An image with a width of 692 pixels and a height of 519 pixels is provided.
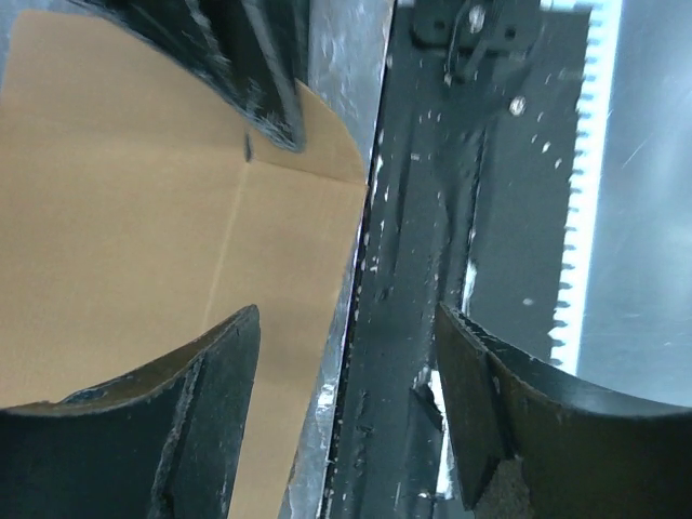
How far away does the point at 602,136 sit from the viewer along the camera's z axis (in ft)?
0.787

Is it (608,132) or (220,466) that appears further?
(608,132)

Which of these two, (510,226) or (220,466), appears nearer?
(220,466)

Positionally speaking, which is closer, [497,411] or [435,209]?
[497,411]

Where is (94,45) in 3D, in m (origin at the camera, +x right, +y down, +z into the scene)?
(-0.152, -0.126, 0.247)

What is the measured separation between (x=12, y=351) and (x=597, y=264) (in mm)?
339

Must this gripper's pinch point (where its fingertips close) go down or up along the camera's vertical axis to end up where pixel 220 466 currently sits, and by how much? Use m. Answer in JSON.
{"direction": "down", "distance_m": 0.031}

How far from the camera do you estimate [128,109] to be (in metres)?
0.244

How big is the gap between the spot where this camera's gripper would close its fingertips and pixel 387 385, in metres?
0.109

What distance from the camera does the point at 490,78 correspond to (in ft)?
0.800

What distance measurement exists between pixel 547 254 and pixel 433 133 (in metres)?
0.095

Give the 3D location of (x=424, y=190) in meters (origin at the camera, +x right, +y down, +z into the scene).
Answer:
(0.041, -0.040, 0.246)

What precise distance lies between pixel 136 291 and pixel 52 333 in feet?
0.183

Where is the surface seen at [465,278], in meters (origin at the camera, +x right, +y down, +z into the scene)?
(0.064, 0.010, 0.240)

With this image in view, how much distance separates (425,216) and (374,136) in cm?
5.6

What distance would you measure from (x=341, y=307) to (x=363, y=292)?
1.6 centimetres

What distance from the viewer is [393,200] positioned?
0.247 metres

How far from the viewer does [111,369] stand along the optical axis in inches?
9.45

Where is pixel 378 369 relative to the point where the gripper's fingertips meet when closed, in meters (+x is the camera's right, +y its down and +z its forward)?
(0.017, 0.043, 0.093)

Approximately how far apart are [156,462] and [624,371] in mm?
249

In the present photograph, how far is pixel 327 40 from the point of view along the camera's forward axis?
0.253 metres

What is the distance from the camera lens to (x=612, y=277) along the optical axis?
23.7 cm

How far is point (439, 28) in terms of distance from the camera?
0.806ft

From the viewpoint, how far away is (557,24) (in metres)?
0.243

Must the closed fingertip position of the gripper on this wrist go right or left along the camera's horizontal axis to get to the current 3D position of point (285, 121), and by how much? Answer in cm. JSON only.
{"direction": "left", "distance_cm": 2.4}
